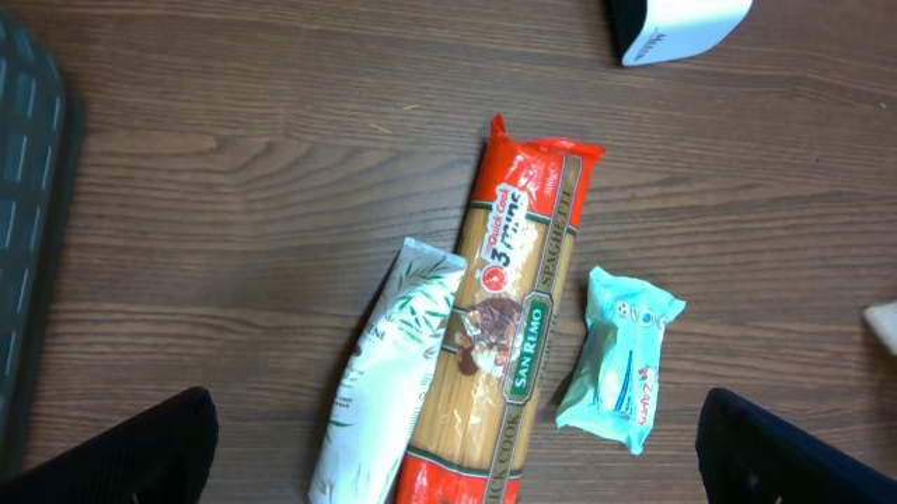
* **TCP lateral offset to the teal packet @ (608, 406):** Right 108 millimetres.
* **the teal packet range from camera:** 309 millimetres.
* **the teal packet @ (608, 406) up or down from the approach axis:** Down.
